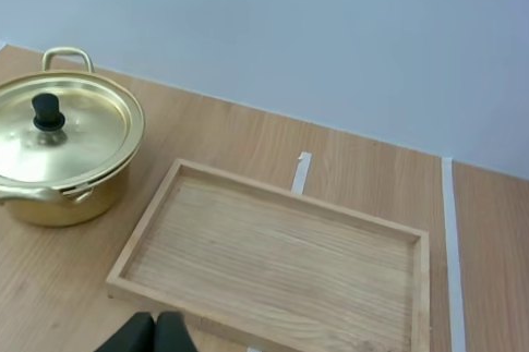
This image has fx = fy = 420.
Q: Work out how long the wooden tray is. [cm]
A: 26.0
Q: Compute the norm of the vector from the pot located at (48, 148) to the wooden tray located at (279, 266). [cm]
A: 22.9
